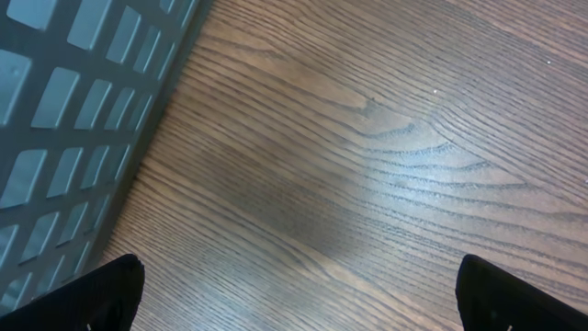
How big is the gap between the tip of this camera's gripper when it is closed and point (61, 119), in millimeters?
118

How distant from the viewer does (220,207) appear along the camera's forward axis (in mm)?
241

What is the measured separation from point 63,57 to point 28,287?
128 mm

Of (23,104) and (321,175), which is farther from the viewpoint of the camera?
(321,175)

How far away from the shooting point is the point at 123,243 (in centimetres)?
25.0

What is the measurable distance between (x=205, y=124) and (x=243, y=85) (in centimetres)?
4.4

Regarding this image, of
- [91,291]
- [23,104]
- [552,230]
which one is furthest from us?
[552,230]

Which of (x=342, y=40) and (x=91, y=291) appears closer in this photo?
(x=91, y=291)

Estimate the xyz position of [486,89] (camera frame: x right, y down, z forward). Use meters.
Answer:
(0.142, -0.057, 0.220)

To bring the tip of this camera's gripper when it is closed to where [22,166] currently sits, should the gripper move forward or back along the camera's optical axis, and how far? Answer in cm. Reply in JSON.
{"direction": "forward", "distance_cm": 2.4}

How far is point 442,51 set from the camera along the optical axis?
221mm

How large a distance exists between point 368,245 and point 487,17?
0.191 metres

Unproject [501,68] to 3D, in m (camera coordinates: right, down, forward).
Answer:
(0.152, -0.072, 0.218)

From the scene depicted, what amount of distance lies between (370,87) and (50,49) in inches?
7.47

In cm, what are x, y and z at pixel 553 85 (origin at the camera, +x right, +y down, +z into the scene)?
(18.9, -5.9, 21.6)

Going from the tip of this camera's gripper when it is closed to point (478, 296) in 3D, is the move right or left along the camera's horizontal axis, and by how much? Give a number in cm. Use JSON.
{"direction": "right", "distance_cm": 4.9}

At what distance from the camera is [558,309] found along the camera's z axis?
6.3cm

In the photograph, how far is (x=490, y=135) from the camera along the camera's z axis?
22.1 cm

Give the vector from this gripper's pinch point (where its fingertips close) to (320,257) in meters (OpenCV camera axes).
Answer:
(0.021, 0.039, 0.141)

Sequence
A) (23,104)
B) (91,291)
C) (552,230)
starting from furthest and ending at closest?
(552,230)
(23,104)
(91,291)

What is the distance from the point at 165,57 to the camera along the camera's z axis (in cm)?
18.9

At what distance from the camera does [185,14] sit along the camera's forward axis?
187 mm

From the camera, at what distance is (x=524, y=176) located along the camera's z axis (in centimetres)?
22.0

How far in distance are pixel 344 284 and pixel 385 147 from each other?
11.2 centimetres

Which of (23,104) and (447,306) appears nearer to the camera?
(23,104)

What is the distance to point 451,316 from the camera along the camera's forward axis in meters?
0.229

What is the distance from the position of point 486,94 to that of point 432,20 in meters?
0.068
